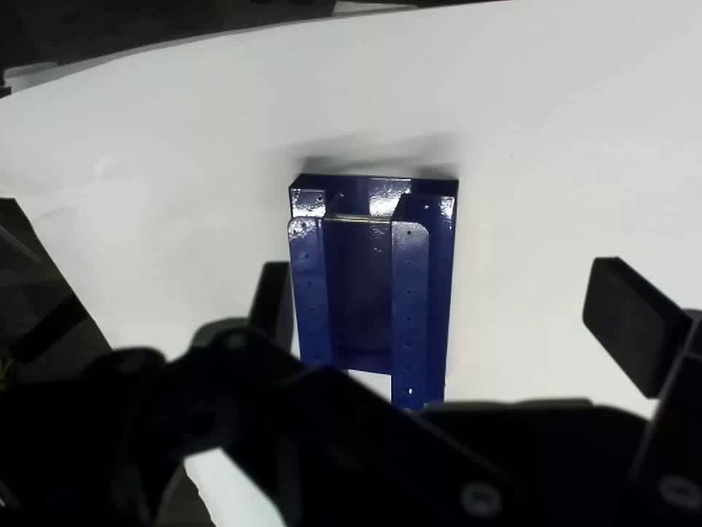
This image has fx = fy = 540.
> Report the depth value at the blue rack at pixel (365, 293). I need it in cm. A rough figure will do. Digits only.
42
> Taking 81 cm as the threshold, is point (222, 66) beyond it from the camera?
No
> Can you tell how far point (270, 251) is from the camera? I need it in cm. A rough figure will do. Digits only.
47
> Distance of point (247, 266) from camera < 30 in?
Yes
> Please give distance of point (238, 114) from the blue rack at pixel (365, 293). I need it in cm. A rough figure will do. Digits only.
17
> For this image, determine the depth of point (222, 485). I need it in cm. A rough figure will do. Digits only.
60
